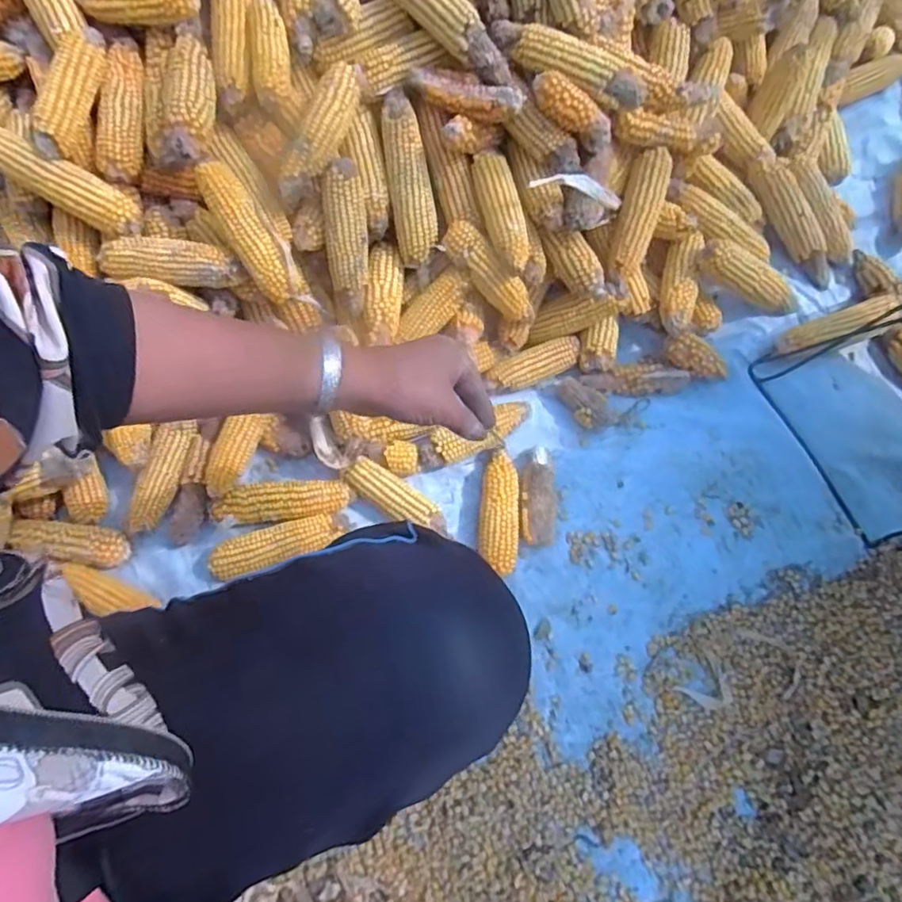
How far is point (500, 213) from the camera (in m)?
0.719
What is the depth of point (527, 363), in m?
0.809
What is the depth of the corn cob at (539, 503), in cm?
77.5
